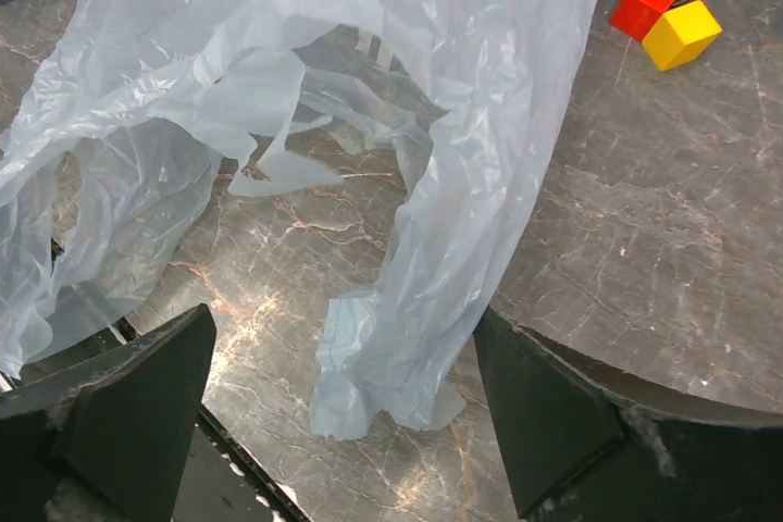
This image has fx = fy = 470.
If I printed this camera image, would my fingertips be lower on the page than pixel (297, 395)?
No.
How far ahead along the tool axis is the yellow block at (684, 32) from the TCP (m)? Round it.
Approx. 0.20 meters.
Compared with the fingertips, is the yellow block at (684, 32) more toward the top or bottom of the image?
The yellow block at (684, 32) is closer to the top edge than the fingertips.
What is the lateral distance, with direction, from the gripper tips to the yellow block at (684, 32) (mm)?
I'd say 201 millimeters to the right.
